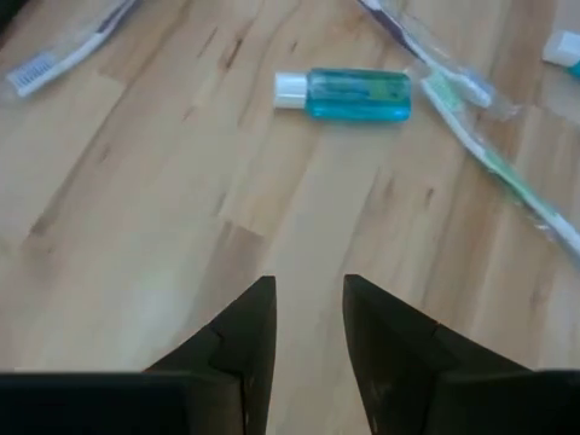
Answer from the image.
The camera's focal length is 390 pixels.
For someone opposite the camera, to bring the white cap at (567, 48) closer to the plastic-wrapped green toothbrush at (446, 100), should I say move it to your left or right? Answer: Right.
Using pixel coordinates with the origin at the top-left corner, does the plastic-wrapped green toothbrush at (446, 100) have a smaller x value than the white cap at (567, 48)? Answer: Yes.
